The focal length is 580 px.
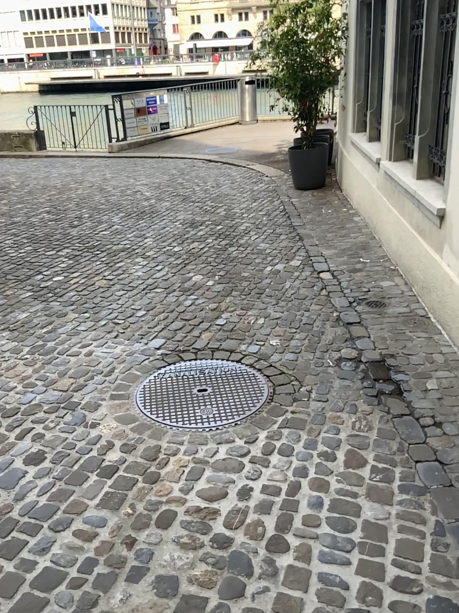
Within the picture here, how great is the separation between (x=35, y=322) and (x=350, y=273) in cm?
243

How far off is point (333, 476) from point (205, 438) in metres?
0.61

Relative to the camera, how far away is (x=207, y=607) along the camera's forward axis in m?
1.76

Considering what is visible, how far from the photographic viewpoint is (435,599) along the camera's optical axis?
1.80 metres

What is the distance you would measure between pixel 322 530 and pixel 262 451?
53 centimetres

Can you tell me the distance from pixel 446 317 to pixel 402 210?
1.29m

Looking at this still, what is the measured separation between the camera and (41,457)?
2.51 m

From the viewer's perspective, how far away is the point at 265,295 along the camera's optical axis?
429 cm

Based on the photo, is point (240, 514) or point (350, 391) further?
point (350, 391)

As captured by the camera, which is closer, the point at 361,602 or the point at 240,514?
the point at 361,602

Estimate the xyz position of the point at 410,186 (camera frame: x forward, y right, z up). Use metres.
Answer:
(4.52, 1.40, 0.93)

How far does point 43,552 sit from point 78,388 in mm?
1177

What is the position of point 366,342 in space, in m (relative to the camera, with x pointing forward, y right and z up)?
(3.51, 0.83, -0.21)

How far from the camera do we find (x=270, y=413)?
281 cm

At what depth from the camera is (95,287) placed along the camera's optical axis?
453 centimetres

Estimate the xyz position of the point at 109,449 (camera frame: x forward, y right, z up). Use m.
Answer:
(2.56, -0.53, -0.63)

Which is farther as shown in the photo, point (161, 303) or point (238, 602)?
point (161, 303)

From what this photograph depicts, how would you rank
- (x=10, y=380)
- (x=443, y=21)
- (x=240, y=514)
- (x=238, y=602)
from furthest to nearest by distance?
1. (x=443, y=21)
2. (x=10, y=380)
3. (x=240, y=514)
4. (x=238, y=602)

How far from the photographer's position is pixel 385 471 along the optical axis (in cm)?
237

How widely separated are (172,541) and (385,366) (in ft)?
5.46

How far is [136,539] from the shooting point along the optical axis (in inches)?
80.2

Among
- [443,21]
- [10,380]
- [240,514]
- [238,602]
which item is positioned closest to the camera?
[238,602]

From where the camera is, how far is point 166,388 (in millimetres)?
3055
